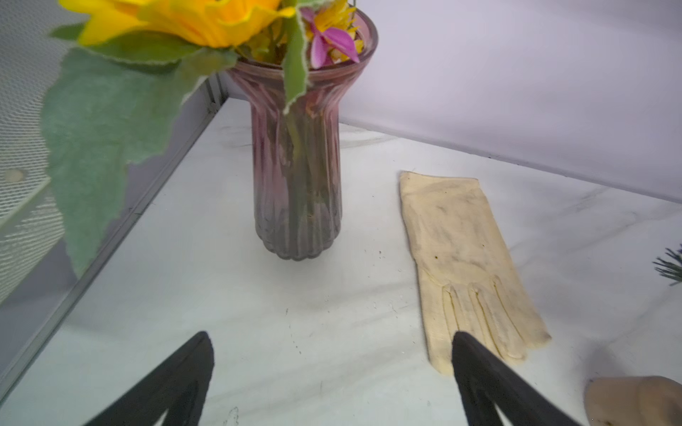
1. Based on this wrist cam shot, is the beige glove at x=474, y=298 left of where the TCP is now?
Nope.
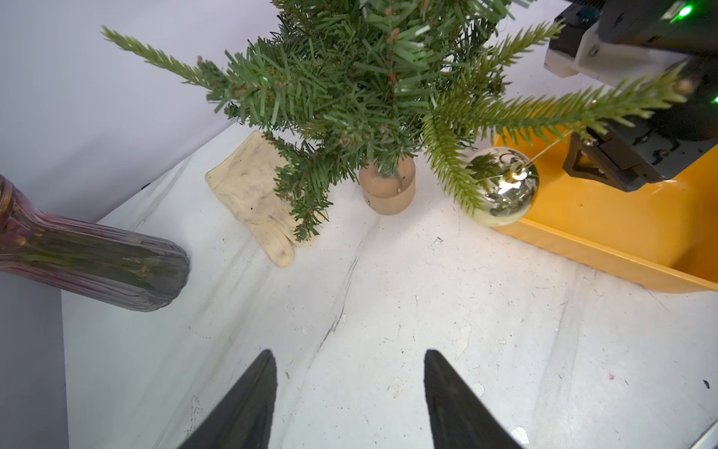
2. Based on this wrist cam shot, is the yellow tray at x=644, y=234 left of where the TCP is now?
Nope.
